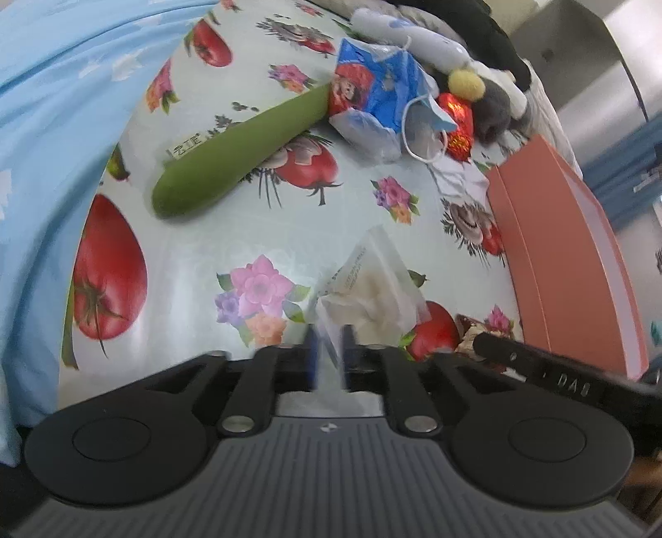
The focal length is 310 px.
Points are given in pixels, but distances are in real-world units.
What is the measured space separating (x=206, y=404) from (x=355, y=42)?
38.4cm

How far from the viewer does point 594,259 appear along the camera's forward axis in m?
0.24

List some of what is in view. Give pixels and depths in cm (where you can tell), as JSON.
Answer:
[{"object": "orange box", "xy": [567, 256], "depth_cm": 27.9}, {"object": "red foil packet", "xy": [456, 124]}, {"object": "green cucumber-shaped soft toy", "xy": [236, 153], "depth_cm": 19.7}]

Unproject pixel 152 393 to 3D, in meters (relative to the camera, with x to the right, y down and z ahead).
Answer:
(-0.045, 0.034, 0.064)

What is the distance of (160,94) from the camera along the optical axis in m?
0.17

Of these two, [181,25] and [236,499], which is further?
[181,25]

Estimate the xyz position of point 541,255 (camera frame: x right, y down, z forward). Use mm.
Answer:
(255, -5, 314)

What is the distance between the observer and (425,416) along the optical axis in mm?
62

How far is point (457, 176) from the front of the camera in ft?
1.22

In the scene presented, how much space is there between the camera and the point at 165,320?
0.15 m

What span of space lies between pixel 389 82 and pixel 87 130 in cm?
30.0

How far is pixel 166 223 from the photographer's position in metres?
0.17

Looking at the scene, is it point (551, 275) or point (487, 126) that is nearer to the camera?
point (551, 275)

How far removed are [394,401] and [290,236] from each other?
166 millimetres

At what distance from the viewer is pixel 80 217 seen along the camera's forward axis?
0.465 feet

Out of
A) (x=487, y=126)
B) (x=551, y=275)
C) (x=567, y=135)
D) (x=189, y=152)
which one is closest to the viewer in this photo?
(x=189, y=152)

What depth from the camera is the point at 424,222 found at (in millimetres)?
305

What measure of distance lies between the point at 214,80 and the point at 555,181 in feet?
1.33
